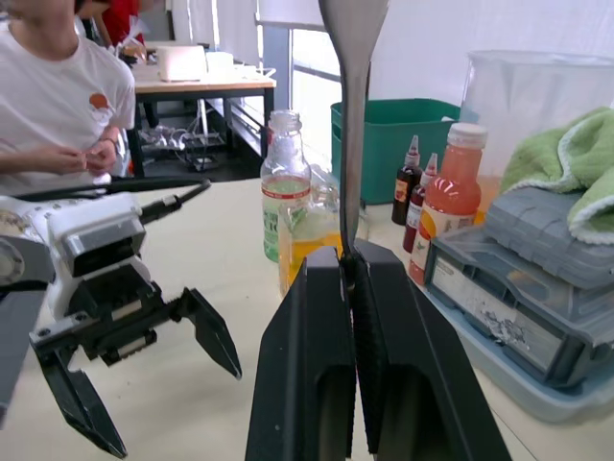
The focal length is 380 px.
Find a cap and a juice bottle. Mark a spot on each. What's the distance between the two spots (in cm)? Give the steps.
Cap: at (465, 134), depth ≈ 39.8 cm
Juice bottle: at (453, 194), depth ≈ 41.9 cm
Offset across the image ≈ 6.1 cm
Depth offset = 41.9 − 39.8 = 2.1 cm
Straight-line distance = √(offset across the image² + depth offset²) = √(6.1² + 2.1²) = 6.5 cm
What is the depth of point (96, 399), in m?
0.198
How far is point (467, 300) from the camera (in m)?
0.368
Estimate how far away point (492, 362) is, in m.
0.337
